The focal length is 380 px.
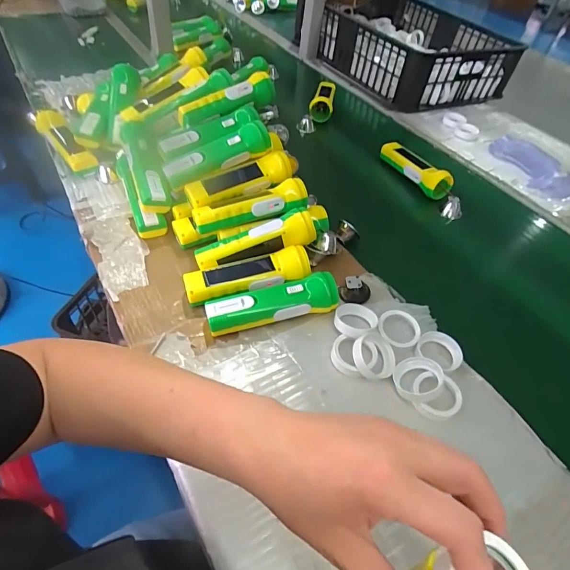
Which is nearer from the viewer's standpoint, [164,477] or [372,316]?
[372,316]

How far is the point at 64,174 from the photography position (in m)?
0.648

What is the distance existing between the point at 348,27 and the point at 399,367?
0.967 metres

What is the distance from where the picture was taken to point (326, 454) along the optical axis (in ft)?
0.659

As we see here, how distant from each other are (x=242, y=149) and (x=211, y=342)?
0.955 feet

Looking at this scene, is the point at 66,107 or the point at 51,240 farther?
the point at 51,240

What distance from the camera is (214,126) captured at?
58.5cm

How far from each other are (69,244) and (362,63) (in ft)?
4.793

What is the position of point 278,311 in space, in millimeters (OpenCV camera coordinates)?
(-8, 32, 460)

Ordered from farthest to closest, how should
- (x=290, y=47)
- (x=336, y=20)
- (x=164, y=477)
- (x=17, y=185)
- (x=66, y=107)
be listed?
(x=17, y=185) → (x=290, y=47) → (x=336, y=20) → (x=66, y=107) → (x=164, y=477)

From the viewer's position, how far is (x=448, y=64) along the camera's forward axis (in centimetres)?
91.0

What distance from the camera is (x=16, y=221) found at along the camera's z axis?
167.8 centimetres

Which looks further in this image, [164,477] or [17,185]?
[17,185]

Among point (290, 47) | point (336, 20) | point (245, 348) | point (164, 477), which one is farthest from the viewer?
point (290, 47)

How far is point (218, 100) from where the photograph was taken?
595mm

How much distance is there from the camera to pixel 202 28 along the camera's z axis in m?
1.166

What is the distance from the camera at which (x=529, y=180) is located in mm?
779

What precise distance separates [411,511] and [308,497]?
50mm

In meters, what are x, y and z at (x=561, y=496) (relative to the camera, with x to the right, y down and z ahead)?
(0.271, 0.207, 0.372)

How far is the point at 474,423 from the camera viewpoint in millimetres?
410

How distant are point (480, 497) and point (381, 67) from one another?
102.0cm

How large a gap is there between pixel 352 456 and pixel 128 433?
160 millimetres

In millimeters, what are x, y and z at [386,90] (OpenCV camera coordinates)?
(262, -502, 983)
